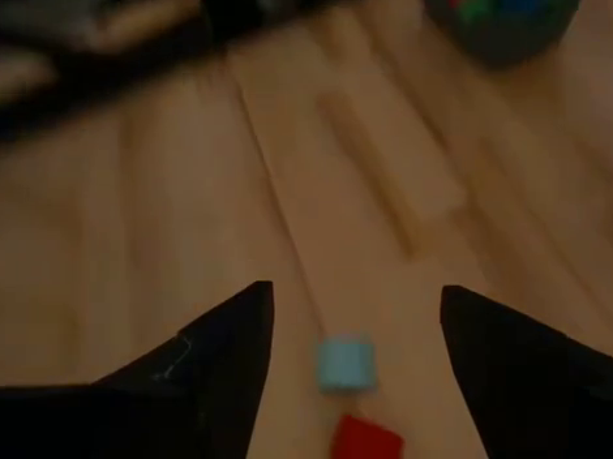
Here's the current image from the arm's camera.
The red block near [363, 434] closer than 80 mm to the fingertips? Write 1 for yes and 0 for no.
0
Does the light blue block near [346, 354] lie closer than 400 mm to the tips of the claw? Write 1 for yes and 0 for no.
1
